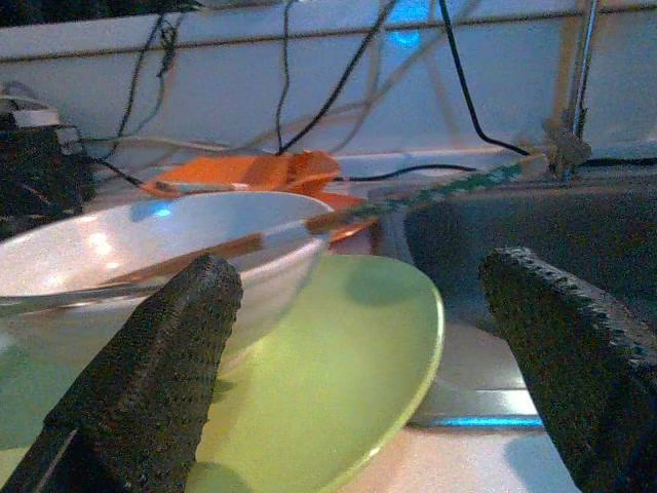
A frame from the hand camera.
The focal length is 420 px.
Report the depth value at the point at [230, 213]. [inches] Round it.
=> Approximately 10 inches.
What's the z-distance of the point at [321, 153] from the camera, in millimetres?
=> Approximately 458 millimetres.
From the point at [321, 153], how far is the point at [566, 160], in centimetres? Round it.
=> Approximately 30 centimetres.
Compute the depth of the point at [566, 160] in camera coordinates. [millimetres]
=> Approximately 508 millimetres.
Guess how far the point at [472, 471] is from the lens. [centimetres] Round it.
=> Approximately 15 centimetres.
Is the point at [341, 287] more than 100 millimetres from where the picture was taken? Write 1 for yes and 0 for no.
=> 1
